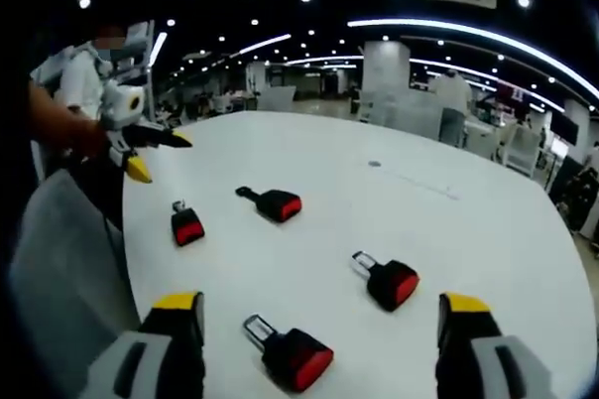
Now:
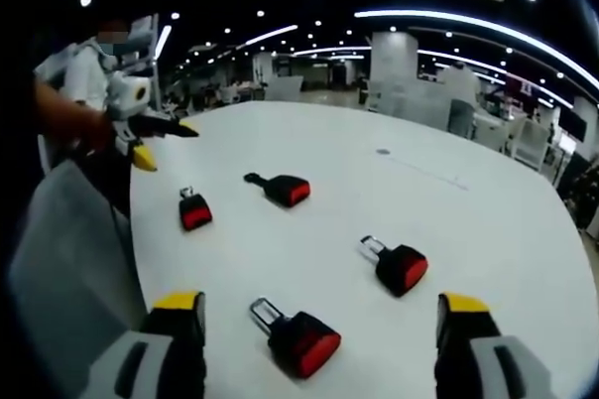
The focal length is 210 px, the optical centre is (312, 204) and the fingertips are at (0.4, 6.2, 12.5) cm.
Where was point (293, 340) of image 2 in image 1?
[287, 356]
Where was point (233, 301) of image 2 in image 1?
[227, 316]
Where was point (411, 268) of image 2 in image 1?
[402, 283]
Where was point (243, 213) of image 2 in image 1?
[235, 229]
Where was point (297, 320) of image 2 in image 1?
[290, 336]
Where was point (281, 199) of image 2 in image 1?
[272, 214]
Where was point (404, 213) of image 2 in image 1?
[395, 226]
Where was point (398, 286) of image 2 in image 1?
[389, 301]
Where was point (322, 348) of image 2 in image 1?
[316, 364]
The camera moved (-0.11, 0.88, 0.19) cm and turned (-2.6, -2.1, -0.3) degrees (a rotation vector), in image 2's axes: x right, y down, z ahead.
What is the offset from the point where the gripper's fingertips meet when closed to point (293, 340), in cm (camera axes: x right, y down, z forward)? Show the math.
Same point in image 1: (287, 356)
Lens distortion: too large to triangulate
Estimated depth ≈ 14.0 cm
Right of the camera ≈ -1.5 cm
Down from the camera ≈ 10.8 cm
Offset = (right, down, depth) - fingertips = (-1.5, 10.8, 14.0) - (0.4, 6.2, 12.5) = (-1.9, 4.6, 1.5) cm
If I closed now, would that point be between the fingertips? no
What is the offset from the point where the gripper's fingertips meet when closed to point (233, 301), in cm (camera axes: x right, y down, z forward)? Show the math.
Same point in image 1: (227, 316)
Lens distortion: too large to triangulate
Estimated depth ≈ 19.6 cm
Right of the camera ≈ -8.4 cm
Down from the camera ≈ 10.4 cm
Offset = (right, down, depth) - fingertips = (-8.4, 10.4, 19.6) - (0.4, 6.2, 12.5) = (-8.8, 4.2, 7.1) cm
If I closed now, would that point be between the fingertips? no
